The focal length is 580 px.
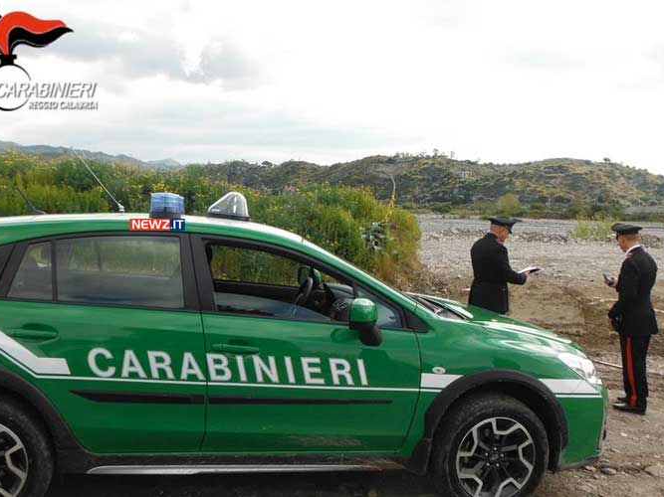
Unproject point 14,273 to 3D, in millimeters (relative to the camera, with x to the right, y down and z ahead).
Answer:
(-1725, 138, 3095)

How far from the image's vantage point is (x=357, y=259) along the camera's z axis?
34.5ft

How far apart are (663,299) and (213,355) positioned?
9634mm

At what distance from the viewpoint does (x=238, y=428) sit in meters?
3.16

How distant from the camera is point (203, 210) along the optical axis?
33.9 ft

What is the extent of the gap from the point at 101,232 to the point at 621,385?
5.34 metres

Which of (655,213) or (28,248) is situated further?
(655,213)

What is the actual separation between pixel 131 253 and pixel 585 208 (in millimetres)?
59818

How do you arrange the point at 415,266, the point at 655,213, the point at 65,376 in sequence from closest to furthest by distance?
1. the point at 65,376
2. the point at 415,266
3. the point at 655,213

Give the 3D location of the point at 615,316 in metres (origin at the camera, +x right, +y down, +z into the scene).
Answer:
(2.68, 0.64, 5.48)

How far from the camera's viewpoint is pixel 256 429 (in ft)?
10.4

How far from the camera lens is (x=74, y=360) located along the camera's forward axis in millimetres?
2986

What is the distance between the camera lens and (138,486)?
3.58m

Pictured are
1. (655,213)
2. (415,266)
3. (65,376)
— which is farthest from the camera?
(655,213)

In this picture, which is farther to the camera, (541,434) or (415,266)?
(415,266)

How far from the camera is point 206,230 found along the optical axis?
3381mm

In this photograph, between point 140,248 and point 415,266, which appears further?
point 415,266

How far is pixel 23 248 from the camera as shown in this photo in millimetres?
3152

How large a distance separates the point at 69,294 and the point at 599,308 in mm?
8704

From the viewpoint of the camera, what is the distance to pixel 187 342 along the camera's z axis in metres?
3.08

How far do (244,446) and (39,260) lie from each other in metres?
1.53

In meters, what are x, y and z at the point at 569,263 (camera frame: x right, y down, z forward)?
(6.41, 0.42, 15.62)

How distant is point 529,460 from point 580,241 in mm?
22373
